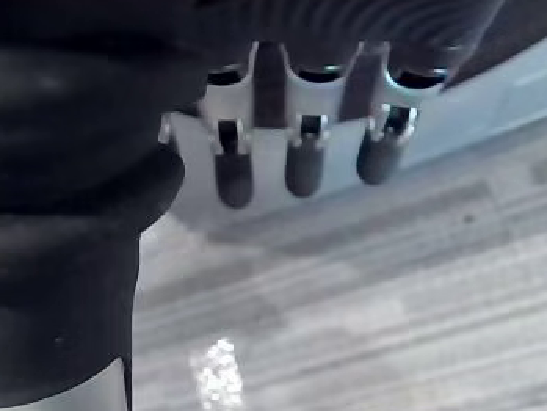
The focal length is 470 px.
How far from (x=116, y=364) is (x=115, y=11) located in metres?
0.053

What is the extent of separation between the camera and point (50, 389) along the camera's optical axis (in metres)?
0.068

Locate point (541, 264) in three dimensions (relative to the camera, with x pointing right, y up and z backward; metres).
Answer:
(0.309, -0.067, -0.532)

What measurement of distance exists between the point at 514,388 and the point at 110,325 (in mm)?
556

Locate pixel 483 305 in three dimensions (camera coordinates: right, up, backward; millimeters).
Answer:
(245, -115, -535)

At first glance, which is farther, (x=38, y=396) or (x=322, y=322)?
(x=322, y=322)

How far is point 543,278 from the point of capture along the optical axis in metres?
0.527

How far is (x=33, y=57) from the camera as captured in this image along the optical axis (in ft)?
0.150

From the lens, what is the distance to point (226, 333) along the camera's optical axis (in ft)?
2.002

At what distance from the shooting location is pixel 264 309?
0.606 m

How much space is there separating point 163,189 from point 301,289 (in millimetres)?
548

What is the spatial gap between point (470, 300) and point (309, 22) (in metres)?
0.544

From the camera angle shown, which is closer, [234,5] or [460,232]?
[234,5]

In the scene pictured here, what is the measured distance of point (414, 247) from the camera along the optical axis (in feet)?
1.884

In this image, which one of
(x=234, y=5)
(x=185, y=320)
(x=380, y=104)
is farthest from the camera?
(x=185, y=320)

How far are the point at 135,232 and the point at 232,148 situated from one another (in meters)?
0.107

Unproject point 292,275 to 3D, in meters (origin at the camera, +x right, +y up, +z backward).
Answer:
(0.024, -0.090, -0.609)

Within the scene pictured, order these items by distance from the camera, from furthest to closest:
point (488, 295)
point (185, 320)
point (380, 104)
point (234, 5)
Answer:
1. point (185, 320)
2. point (488, 295)
3. point (380, 104)
4. point (234, 5)

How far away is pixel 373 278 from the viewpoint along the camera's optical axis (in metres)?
0.577

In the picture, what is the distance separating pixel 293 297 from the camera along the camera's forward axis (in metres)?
0.600

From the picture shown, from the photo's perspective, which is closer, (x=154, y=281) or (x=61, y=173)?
(x=61, y=173)

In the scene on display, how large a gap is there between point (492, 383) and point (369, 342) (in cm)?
14.6

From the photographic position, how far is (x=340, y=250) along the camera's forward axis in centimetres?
59.8
